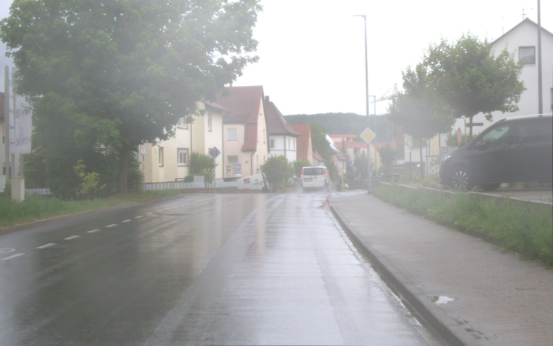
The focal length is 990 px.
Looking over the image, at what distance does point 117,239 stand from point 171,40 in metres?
8.56

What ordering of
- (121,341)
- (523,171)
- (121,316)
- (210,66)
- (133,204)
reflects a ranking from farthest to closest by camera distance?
(210,66) > (133,204) > (523,171) > (121,316) > (121,341)

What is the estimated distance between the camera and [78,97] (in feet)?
124

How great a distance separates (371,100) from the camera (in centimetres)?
4514

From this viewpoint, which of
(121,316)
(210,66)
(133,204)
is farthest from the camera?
(210,66)

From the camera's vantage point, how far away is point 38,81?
39.9 meters

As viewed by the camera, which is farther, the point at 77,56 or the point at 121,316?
the point at 77,56

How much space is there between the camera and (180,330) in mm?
8821

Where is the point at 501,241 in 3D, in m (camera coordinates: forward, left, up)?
(15.34, -3.53, -1.11)

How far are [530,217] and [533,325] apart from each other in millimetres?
5141

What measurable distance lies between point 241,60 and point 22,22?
980cm

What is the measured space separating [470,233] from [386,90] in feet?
88.4

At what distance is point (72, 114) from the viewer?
38.2 metres

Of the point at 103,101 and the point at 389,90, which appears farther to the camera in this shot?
the point at 389,90

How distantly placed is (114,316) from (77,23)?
30.7 meters

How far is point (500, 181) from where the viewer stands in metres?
25.8

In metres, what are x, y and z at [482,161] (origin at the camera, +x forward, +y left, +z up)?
(25.97, -5.47, 0.20)

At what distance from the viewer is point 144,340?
826 cm

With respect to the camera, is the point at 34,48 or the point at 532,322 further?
the point at 34,48

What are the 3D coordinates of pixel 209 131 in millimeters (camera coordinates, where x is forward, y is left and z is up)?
(78066, 5145, 2989)

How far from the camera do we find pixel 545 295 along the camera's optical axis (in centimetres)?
1019

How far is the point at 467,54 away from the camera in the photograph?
29.5 meters

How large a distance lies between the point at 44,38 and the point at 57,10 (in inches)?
103
